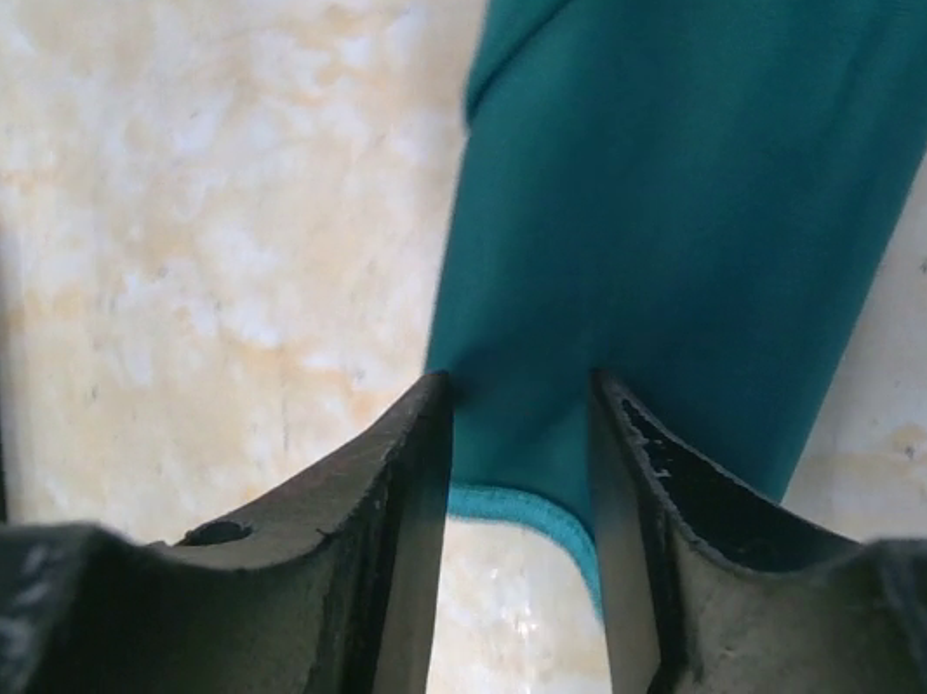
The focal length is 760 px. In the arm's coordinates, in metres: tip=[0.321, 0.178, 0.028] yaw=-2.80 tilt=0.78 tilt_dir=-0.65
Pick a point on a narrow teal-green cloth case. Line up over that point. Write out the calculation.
Narrow teal-green cloth case: at (736, 6)
Going straight down, the gripper lands at: (532, 376)
Offset right in the picture: about 0.036 m
Offset up in the picture: about 0.070 m
Picture right, in the arm's axes = (cos(yaw), sin(yaw)) = (cos(-2.80), sin(-2.80)) = (-0.942, -0.335)
Picture up, in the arm's axes = (-sin(yaw), cos(yaw)) = (0.335, -0.942)
Move = offset right * picture right + offset up * picture up = 0.036 * (-0.942, -0.335) + 0.070 * (0.335, -0.942) = (-0.010, -0.078) m
Target = tip + move = (0.321, 0.178) + (-0.010, -0.078) = (0.311, 0.100) m
Length of the move = sqrt((-0.010)^2 + (-0.078)^2) = 0.079 m
Already lined up (within 0.02 m)? 0.079 >= 0.02, so no
